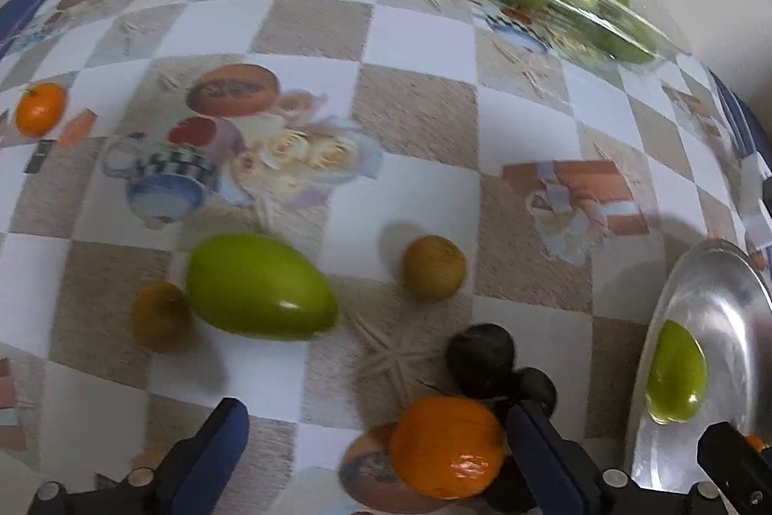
If this photo were rotated 90 degrees counterclockwise, would the green mango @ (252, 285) be below or above the small orange @ (446, 443)?
below
With x increasing to the right across the image, is the x-coordinate of the green mango less than that of the small orange @ (446, 443)?
yes
Measuring in pixels up from the bottom edge of the photo, is the green mango at a lesser height than the small orange @ (446, 443)?
no
If the photo were rotated 90 degrees clockwise, which would be further right: the green mango or the small orange @ (446, 443)?
the green mango
